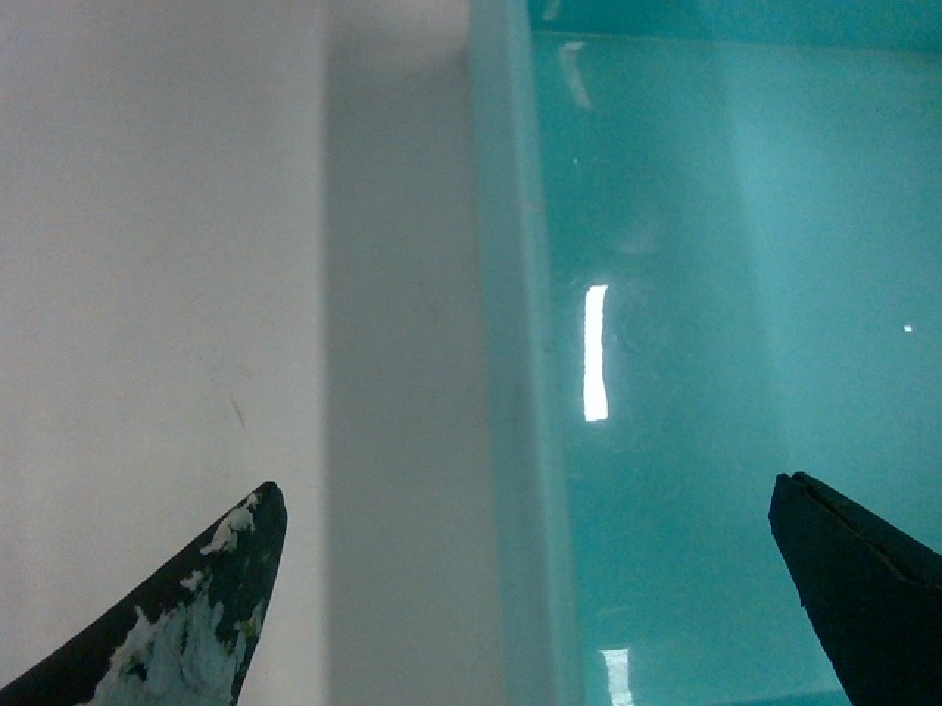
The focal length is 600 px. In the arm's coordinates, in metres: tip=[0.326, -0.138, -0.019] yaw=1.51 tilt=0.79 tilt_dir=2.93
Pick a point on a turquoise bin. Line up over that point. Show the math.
Turquoise bin: pixel (711, 172)
Going straight down, the gripper lands at: (479, 509)
Gap right in the picture ≈ 0.084 m
Gap up in the picture ≈ 0.113 m
Picture right, in the arm's axes = (cos(yaw), sin(yaw)) = (cos(1.51), sin(1.51)) = (0.061, 0.998)
Picture up, in the arm's axes = (-sin(yaw), cos(yaw)) = (-0.998, 0.061)
Move = gap right · picture right + gap up · picture up = 0.084 · (0.061, 0.998) + 0.113 · (-0.998, 0.061) = (-0.108, 0.091) m
Target = tip + move = (0.326, -0.138) + (-0.108, 0.091) = (0.218, -0.047) m
Length of the move = √((-0.108)² + 0.091²) = 0.141 m
Already lined up (within 0.02 m)? 0.141 ≥ 0.02, so no
